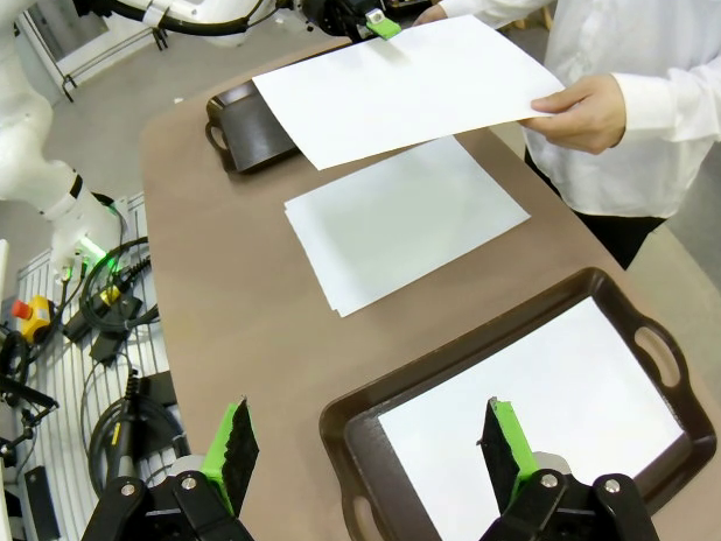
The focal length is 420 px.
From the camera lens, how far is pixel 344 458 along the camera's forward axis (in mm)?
413

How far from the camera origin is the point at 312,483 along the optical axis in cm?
41.7

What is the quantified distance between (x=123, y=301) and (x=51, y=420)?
1.004ft

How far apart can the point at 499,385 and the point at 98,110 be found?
11.858 ft

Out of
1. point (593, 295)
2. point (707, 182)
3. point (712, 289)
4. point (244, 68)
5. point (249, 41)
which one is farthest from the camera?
point (249, 41)

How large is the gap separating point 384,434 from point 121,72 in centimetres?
402.0

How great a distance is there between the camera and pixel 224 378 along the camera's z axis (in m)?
0.499

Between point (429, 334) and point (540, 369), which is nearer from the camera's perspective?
point (540, 369)

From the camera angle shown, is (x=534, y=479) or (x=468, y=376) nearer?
(x=534, y=479)

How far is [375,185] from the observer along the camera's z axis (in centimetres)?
62.9

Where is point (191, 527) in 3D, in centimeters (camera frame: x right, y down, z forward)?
(-3.8, 5.8, 7.7)

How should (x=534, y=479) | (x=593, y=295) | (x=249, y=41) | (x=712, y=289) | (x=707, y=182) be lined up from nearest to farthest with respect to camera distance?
(x=534, y=479)
(x=593, y=295)
(x=712, y=289)
(x=707, y=182)
(x=249, y=41)

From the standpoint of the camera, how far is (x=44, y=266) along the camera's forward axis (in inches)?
34.40

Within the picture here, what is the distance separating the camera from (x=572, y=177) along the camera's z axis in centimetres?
65.2

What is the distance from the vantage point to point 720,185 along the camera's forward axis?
156.0 centimetres

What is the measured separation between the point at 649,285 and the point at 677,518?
1.329 m

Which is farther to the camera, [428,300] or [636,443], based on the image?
[428,300]

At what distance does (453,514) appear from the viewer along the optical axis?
0.370 meters

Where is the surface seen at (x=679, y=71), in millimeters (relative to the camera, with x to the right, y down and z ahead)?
(371, -236, 349)

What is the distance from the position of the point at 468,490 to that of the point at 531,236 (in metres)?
0.337

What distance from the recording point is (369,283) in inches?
21.22

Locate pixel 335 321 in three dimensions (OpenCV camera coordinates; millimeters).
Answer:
(-31, 63, 518)

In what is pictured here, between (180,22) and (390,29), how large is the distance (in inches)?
13.67
